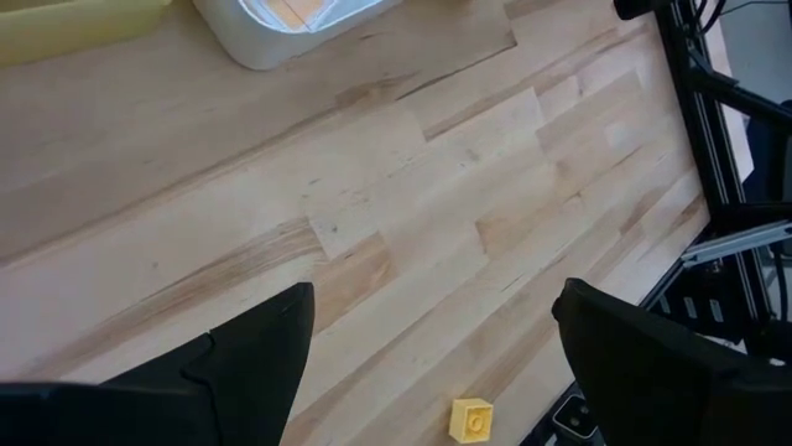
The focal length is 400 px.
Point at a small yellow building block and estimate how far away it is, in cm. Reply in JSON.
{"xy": [472, 410], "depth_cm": 35.9}
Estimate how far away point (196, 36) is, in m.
0.264
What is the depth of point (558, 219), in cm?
44.3
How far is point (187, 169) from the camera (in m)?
0.262
